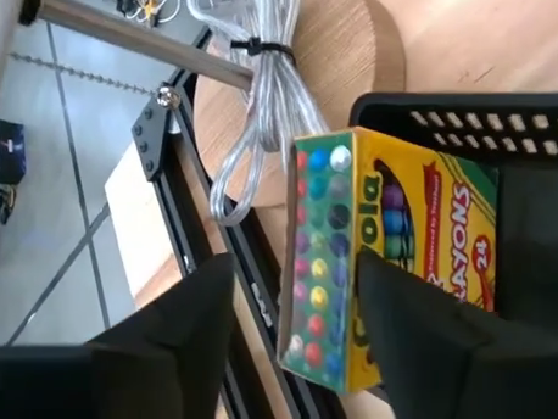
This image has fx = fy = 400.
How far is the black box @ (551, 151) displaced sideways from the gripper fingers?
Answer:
9.8 centimeters to the right
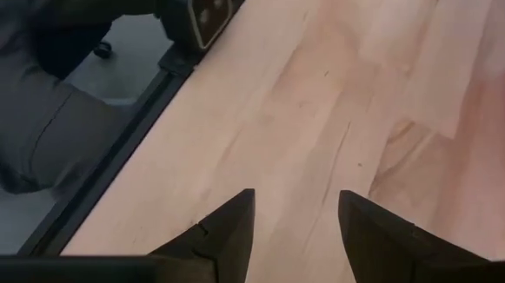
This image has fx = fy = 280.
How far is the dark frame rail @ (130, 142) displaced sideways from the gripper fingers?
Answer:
10.5 centimeters to the left
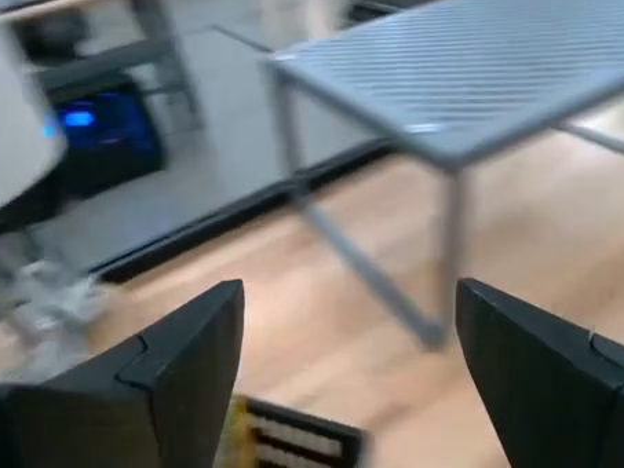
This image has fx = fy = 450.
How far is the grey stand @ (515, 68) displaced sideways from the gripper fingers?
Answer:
11.7 centimeters to the right
